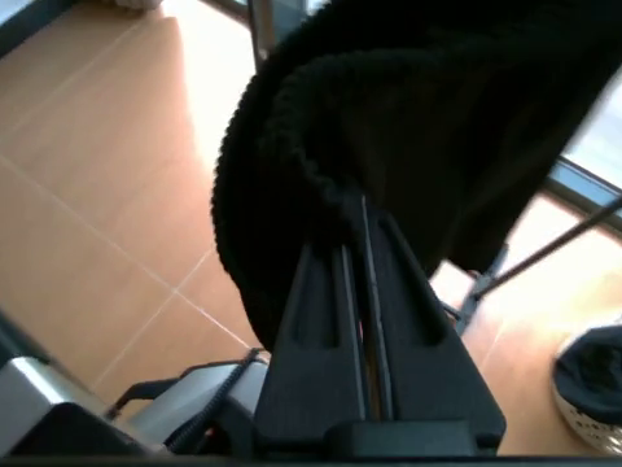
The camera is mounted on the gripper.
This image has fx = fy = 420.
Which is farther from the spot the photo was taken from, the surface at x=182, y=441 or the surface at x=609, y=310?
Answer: surface at x=609, y=310
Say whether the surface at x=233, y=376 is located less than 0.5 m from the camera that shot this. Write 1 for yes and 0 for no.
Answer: 0
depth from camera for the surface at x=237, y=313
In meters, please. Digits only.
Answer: 1.18
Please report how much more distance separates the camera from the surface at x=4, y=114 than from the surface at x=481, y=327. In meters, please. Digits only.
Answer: 0.25
